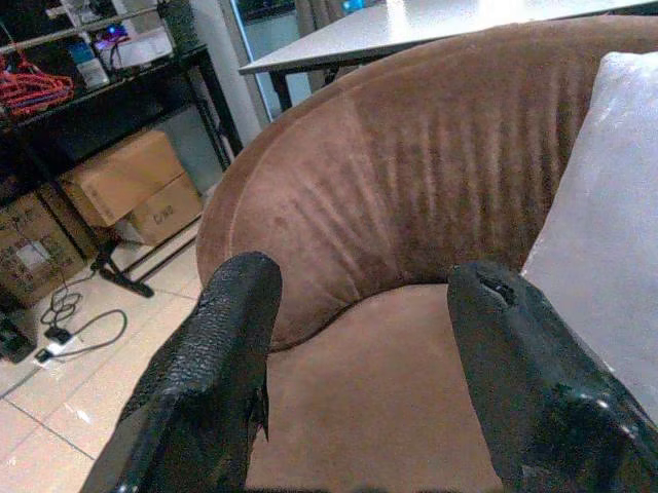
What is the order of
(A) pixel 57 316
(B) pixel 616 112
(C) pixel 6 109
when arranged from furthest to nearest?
(A) pixel 57 316, (C) pixel 6 109, (B) pixel 616 112

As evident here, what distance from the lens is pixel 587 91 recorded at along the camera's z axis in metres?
0.561

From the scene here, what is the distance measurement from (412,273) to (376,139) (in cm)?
24.2

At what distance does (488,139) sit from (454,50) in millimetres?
155

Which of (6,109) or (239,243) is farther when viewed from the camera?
(6,109)

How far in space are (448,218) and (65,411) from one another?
124.3 cm

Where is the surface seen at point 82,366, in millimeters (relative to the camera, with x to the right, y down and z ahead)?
(-831, 392, 1365)

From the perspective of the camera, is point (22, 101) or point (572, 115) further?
point (22, 101)

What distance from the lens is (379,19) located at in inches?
43.01

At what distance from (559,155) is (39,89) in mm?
1512

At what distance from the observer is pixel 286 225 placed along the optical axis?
64.4 cm

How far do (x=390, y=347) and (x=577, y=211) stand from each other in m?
0.316

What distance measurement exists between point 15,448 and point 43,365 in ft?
1.027

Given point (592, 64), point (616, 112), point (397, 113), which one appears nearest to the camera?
point (616, 112)

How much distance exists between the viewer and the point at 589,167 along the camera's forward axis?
0.453 metres

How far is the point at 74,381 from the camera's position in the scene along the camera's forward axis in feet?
4.311

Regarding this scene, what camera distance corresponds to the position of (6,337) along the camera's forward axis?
145.0 cm

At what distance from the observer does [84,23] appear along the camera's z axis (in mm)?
1684

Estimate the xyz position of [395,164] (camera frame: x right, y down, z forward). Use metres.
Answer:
(0.097, -0.132, 0.672)

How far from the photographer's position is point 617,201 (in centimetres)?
41.5

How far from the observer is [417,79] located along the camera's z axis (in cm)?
65.8

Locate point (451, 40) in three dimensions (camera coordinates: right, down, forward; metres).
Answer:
(0.189, -0.335, 0.674)

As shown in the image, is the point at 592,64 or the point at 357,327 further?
the point at 357,327
